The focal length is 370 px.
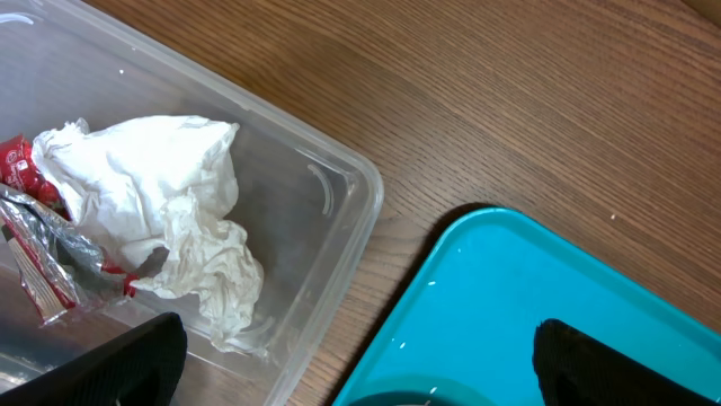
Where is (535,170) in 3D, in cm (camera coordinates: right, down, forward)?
(13.8, -2.6, 28.9)

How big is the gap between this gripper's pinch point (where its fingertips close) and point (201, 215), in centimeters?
18.0

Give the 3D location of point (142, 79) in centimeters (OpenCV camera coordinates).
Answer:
(-15.9, -9.0, 26.3)

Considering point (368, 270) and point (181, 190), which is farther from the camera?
point (368, 270)

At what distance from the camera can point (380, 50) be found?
0.900 ft

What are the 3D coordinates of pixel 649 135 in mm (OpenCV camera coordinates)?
(231, -55, 290)

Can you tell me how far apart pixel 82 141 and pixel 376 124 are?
0.198m

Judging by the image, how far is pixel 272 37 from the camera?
0.884 feet

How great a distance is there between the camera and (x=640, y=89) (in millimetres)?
286

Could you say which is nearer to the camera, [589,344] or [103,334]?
[589,344]

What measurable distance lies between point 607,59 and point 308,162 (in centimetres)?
24.7

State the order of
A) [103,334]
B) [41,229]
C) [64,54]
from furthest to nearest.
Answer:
[103,334]
[64,54]
[41,229]

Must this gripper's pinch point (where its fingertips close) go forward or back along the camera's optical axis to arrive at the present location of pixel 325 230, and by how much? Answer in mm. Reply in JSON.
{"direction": "forward", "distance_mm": 185}

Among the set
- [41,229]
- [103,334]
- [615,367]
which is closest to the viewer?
[615,367]

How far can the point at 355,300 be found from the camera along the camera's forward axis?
291 mm

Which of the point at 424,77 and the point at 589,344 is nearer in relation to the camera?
the point at 589,344

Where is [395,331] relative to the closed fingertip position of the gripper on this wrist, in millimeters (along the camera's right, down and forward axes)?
(28, 67, 196)

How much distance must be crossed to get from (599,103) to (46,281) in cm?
40.0

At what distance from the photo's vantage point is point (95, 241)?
23.1 cm

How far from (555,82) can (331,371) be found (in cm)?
28.9

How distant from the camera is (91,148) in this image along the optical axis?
23.6cm

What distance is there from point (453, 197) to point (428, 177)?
0.025 metres

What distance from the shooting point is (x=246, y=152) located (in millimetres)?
272

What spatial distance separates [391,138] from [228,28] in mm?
145

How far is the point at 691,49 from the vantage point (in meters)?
0.285

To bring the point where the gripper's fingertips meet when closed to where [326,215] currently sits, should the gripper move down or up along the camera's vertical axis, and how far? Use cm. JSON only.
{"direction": "up", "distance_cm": 2.5}

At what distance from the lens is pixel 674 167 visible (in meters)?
0.294
